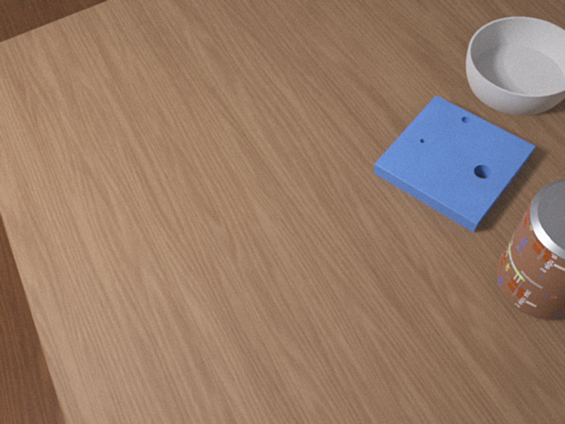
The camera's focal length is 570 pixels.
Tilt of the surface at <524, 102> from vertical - 4°
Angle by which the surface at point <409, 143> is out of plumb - 90°
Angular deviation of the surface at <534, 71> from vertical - 90°
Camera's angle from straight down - 31°
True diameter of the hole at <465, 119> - 0.9 centimetres
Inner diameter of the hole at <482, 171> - 1.6 centimetres
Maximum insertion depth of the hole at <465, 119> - 0.4 centimetres
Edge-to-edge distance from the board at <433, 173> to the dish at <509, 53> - 2.7 centimetres
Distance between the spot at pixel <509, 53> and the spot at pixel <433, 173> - 20.1 centimetres
